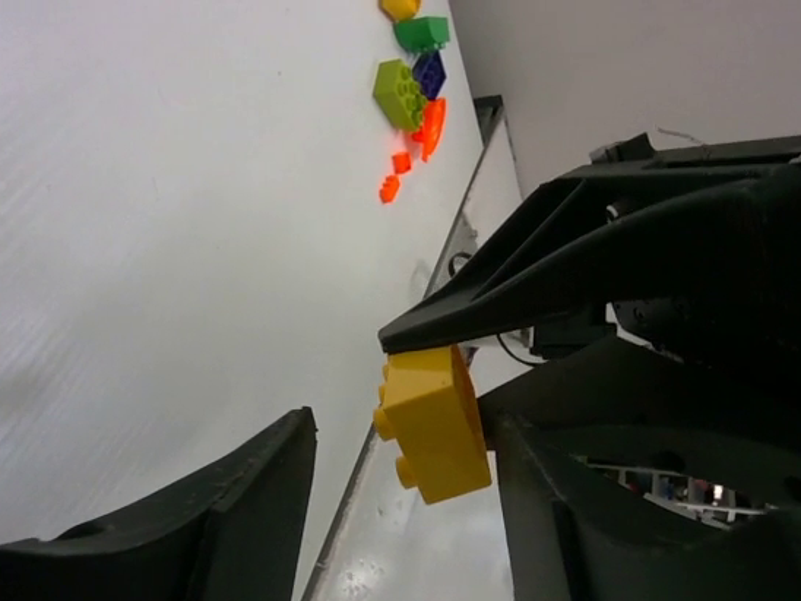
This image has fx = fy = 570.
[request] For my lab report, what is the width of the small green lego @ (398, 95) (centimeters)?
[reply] 3.6 centimetres
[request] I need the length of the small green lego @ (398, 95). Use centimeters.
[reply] 5.7 centimetres
